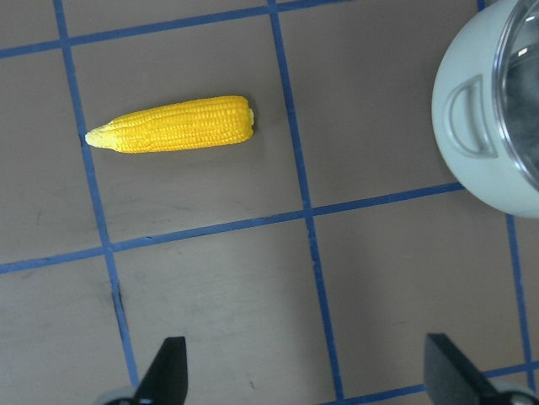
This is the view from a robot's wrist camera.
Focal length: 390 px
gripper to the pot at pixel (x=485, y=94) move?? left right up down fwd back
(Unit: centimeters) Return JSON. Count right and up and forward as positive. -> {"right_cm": 17.4, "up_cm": 13.3, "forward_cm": 19.2}
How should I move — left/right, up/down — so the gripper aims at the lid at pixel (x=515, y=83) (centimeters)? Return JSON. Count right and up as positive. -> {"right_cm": 25.3, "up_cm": 15.9}
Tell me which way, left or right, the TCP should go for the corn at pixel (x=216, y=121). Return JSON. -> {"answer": "left"}
